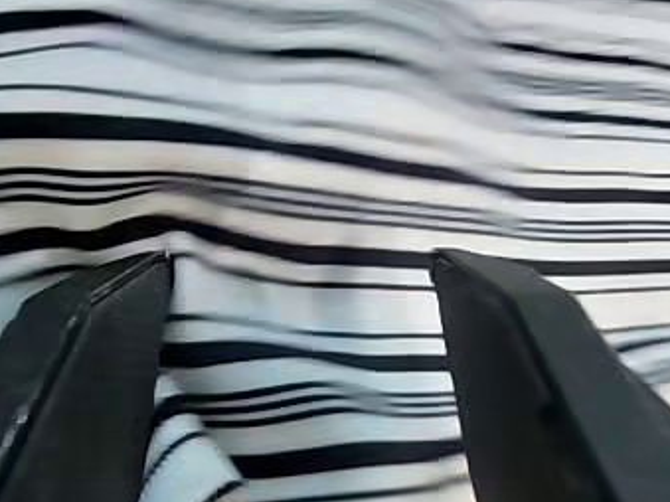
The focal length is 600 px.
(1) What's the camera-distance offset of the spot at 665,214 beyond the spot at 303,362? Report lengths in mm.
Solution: It's 56 mm farther away.
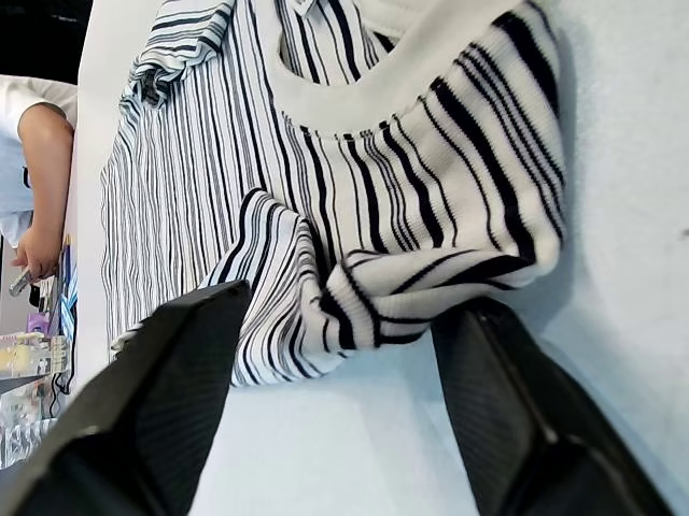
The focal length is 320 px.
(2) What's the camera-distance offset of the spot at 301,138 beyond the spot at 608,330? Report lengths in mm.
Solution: It's 61 mm farther away.
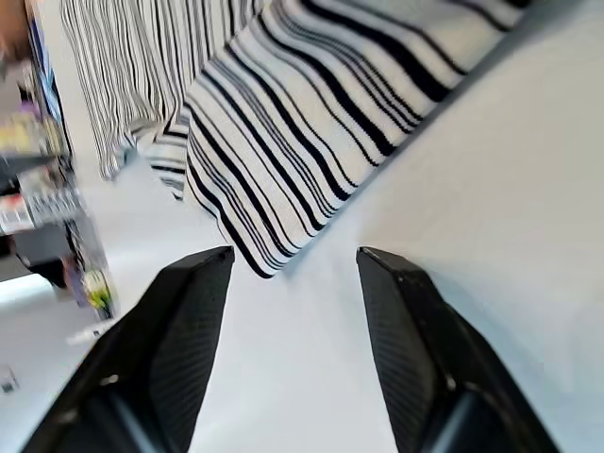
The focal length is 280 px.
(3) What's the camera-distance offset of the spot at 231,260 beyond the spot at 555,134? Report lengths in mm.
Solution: It's 35 mm farther away.
